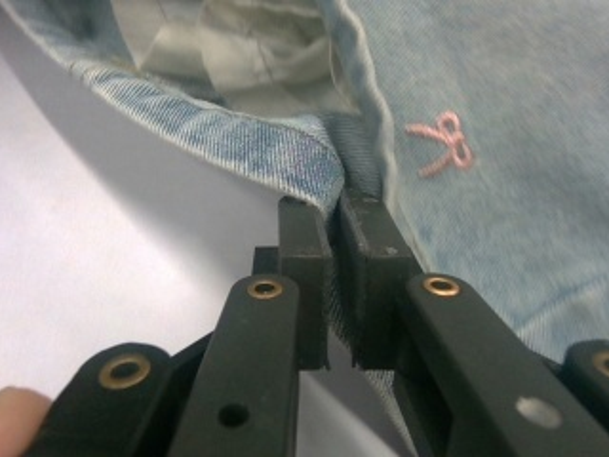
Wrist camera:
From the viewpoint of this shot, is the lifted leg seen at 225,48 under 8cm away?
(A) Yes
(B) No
B
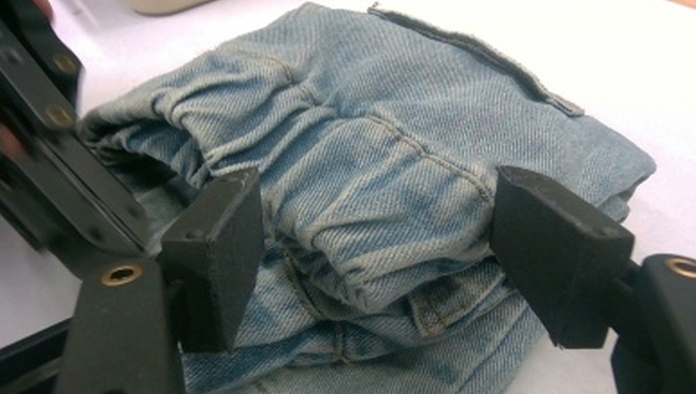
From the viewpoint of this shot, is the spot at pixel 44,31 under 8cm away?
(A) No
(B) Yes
A
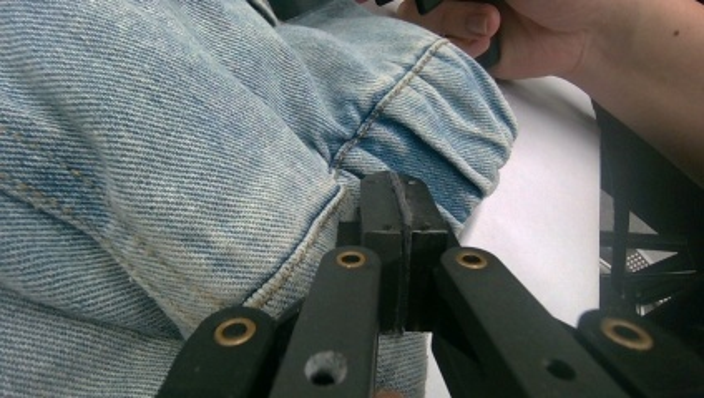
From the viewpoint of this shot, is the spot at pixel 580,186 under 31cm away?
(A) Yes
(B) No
A
